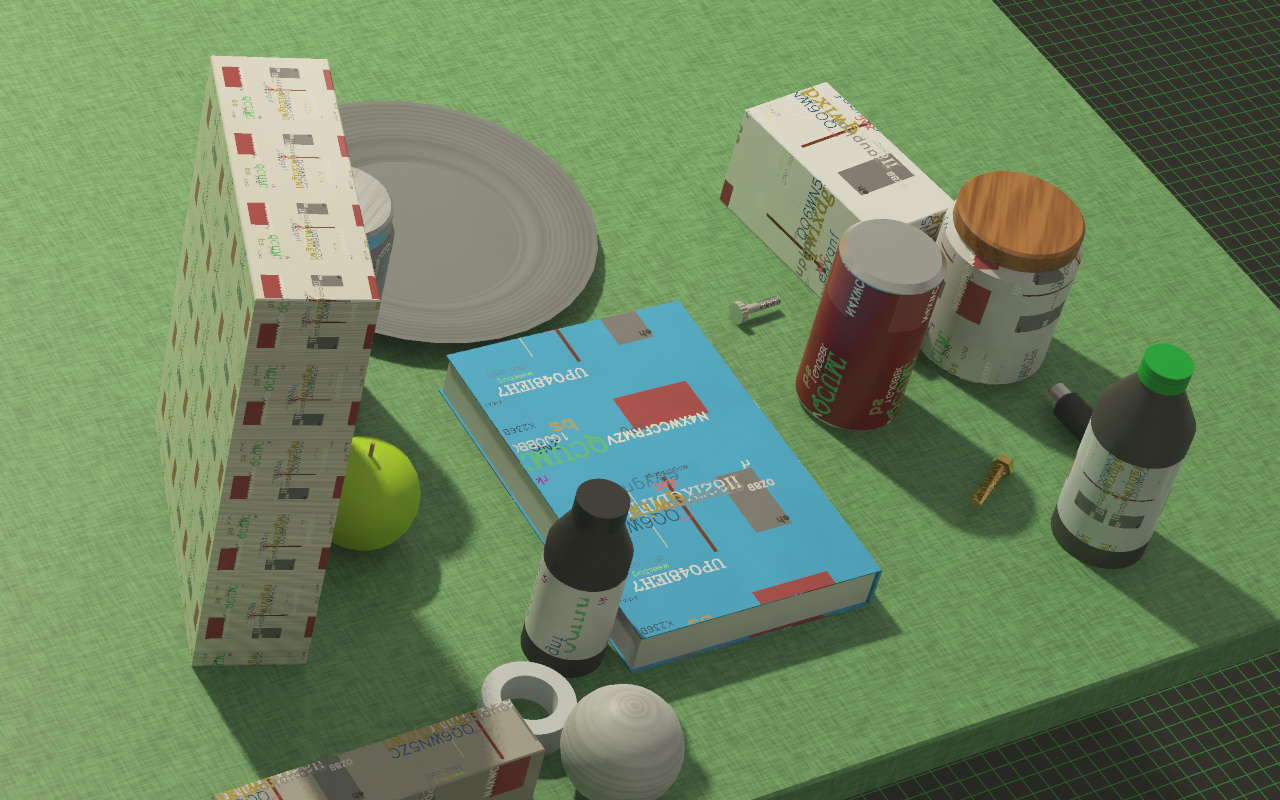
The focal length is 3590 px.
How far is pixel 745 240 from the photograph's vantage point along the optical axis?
2298 millimetres

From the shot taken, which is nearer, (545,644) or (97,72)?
(545,644)

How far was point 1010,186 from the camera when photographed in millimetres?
2213

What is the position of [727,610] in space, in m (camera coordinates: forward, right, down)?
(2.014, 0.049, 0.118)

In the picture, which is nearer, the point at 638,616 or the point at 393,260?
the point at 638,616

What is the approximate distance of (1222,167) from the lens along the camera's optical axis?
12.923ft

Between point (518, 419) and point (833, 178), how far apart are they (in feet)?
0.930

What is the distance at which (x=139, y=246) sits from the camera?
2178mm

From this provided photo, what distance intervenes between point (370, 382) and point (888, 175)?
0.362 meters

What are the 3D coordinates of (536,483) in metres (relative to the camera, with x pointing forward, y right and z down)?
(2.056, -0.059, 0.048)

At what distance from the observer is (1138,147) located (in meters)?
3.934

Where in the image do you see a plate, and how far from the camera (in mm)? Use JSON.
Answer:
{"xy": [470, 223], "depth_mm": 2249}

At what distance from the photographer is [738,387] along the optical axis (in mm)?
2151

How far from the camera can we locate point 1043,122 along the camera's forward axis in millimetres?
2453

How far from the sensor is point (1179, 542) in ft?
7.133

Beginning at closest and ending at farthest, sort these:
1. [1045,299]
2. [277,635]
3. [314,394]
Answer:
1. [314,394]
2. [277,635]
3. [1045,299]

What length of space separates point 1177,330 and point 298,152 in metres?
0.710

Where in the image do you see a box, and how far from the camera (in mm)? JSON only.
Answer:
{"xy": [822, 179], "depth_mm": 2235}

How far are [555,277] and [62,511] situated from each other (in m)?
0.369
